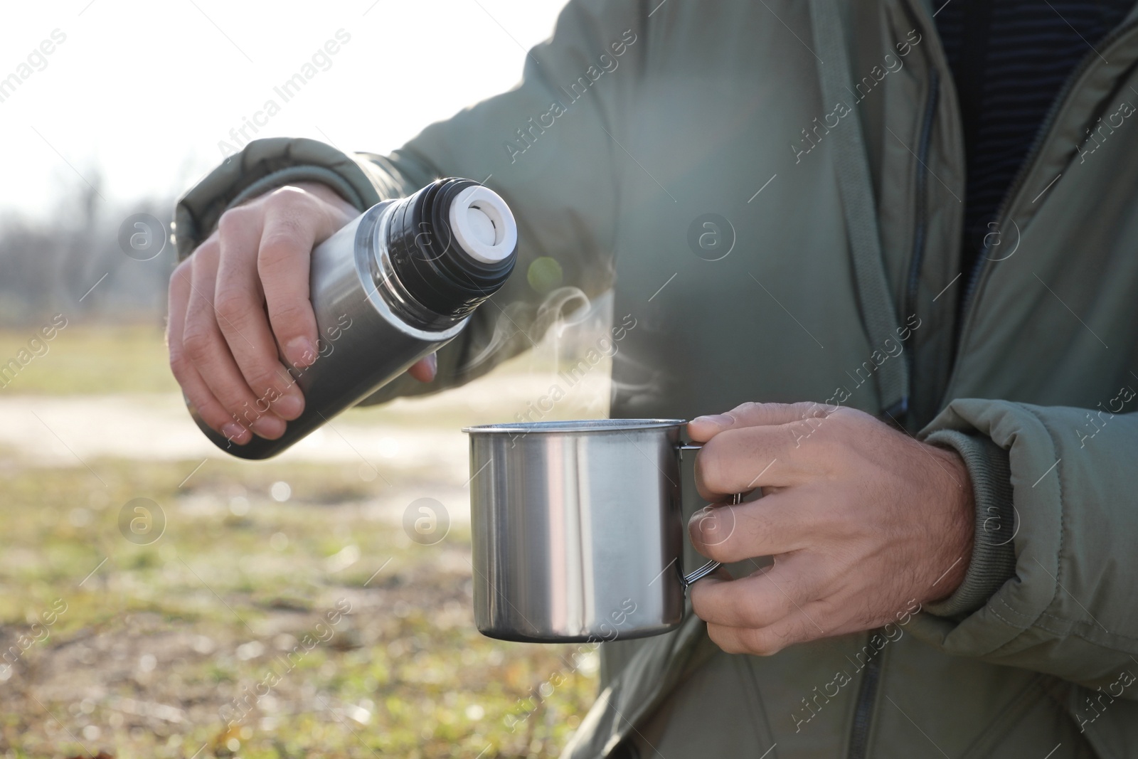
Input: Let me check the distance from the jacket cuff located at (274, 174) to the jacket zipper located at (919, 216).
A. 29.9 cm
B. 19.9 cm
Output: A.
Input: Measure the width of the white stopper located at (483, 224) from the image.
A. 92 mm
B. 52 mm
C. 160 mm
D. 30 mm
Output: D.
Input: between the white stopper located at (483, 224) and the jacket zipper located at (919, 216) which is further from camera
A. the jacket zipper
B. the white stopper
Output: A.
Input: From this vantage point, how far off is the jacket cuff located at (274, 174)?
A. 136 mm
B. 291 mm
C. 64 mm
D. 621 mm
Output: D.
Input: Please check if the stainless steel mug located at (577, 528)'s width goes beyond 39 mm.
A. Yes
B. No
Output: A.
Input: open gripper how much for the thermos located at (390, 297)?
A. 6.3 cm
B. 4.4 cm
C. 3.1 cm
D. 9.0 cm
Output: A.
